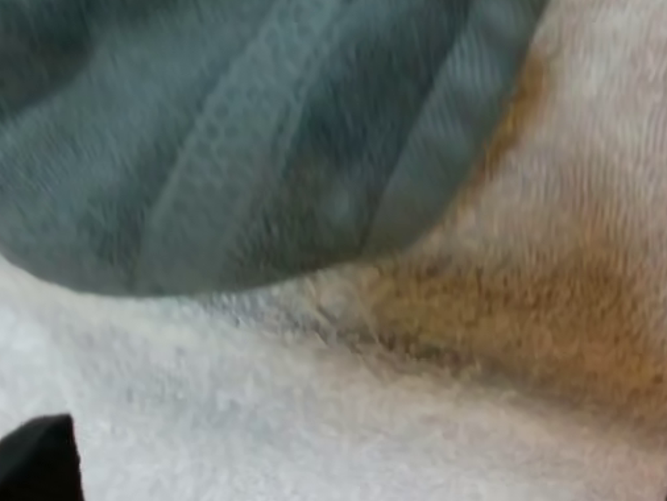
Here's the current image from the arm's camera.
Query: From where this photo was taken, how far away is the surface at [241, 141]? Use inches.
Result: approx. 10.4 inches
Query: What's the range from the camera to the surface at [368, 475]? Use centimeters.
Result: approx. 28.0 centimeters
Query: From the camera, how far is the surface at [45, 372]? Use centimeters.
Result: approx. 29.2 centimeters
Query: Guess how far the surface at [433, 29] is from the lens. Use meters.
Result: approx. 0.263 meters
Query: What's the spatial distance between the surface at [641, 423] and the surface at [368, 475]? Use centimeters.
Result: approx. 9.3 centimeters
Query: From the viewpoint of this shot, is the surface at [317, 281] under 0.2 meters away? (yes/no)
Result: no
